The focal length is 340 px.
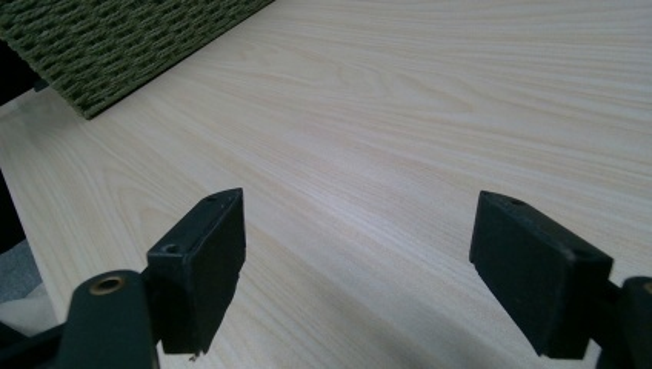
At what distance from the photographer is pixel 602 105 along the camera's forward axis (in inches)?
6.85

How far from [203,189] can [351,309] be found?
0.436 feet

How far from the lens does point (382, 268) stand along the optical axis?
0.150m

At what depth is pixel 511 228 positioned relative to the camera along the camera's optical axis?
8.0cm

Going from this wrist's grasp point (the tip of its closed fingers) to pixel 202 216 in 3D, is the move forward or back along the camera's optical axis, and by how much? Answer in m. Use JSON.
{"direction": "back", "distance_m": 0.032}

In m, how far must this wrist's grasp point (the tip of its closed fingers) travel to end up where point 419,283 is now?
0.054

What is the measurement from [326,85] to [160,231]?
0.525 feet

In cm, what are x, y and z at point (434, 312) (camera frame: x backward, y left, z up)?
(-13.1, -4.3, -5.1)

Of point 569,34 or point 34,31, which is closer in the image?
point 569,34

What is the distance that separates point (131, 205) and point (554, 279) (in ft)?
0.814

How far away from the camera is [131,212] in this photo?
0.229 metres

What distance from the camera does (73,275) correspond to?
203 millimetres

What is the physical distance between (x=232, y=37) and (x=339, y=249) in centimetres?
33.3

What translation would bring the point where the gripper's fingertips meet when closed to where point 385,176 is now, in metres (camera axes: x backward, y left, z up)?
(-0.073, -0.024, 0.011)

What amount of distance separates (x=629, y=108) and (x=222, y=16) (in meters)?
0.402

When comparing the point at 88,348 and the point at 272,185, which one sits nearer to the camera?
the point at 88,348

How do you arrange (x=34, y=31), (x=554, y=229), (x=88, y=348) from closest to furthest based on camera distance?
(x=88, y=348) → (x=554, y=229) → (x=34, y=31)

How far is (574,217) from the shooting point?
5.49 inches

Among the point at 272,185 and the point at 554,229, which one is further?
the point at 272,185

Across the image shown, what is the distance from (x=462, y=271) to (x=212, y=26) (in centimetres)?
39.7

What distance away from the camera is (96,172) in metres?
0.279

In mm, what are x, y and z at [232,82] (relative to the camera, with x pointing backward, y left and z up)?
(-318, 88, 97)

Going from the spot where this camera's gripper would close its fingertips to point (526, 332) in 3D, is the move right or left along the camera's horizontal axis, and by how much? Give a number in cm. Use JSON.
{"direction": "right", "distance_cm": 3.7}

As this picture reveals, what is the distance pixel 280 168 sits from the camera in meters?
0.214

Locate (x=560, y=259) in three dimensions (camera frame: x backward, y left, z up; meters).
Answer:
(-0.065, -0.046, -0.015)

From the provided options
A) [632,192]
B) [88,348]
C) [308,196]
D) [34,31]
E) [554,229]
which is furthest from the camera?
[34,31]

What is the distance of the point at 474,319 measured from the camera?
12.6cm
